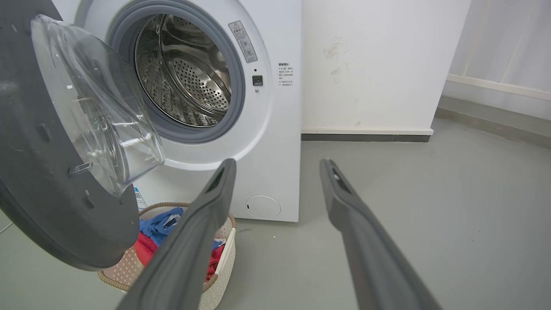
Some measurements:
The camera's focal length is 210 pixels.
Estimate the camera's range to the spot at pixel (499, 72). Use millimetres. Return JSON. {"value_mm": 1197}
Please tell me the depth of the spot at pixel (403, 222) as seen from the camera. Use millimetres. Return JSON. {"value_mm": 708}
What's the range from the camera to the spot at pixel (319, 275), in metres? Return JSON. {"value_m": 0.576}
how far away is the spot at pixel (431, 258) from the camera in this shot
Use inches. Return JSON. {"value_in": 23.5}
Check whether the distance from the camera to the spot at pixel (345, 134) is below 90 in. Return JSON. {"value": true}
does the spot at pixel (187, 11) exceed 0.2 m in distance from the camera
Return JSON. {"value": true}
